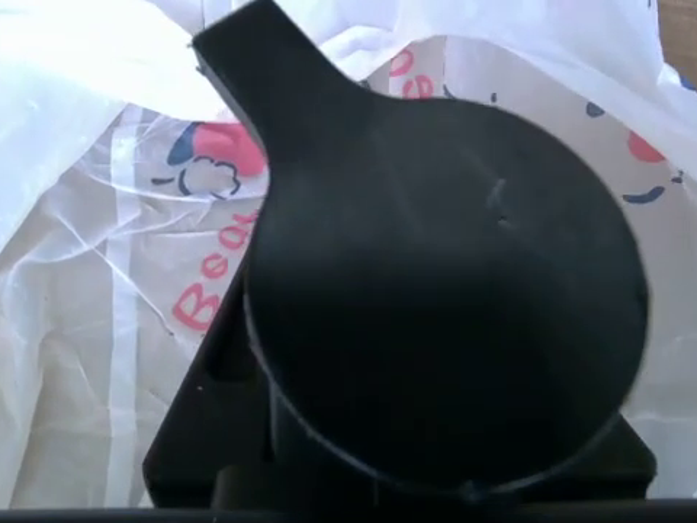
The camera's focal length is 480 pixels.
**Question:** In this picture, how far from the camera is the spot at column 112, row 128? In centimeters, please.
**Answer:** about 18.3 centimeters

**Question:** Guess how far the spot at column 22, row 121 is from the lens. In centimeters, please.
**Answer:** about 16.5 centimeters

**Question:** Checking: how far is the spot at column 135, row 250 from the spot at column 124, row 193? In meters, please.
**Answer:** about 0.025 meters

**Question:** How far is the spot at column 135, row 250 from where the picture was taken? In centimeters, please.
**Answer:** about 17.8 centimeters

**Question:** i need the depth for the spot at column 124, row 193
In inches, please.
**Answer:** about 7.3 inches

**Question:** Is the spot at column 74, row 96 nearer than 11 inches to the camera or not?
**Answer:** yes

